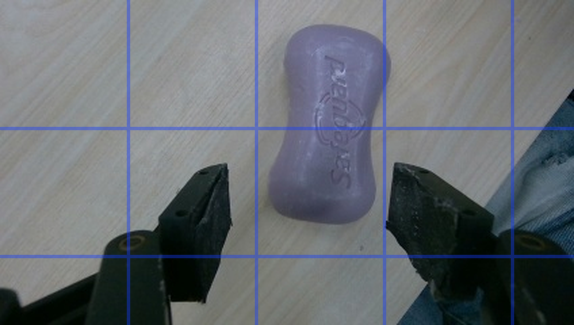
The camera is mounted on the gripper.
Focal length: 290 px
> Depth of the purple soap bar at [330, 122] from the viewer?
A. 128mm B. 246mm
A. 128mm
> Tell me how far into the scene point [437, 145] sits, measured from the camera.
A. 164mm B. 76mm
A. 164mm
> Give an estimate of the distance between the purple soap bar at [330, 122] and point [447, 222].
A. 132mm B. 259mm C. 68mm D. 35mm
C. 68mm
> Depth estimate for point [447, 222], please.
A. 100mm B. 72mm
B. 72mm
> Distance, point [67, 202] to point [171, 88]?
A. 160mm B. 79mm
B. 79mm
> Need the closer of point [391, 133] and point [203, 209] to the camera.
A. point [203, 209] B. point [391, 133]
A. point [203, 209]
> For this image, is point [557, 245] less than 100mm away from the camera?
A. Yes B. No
A. Yes
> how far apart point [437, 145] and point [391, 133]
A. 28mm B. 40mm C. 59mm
A. 28mm
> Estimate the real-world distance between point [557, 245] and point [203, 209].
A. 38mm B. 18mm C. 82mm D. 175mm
C. 82mm
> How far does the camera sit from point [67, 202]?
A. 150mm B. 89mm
A. 150mm
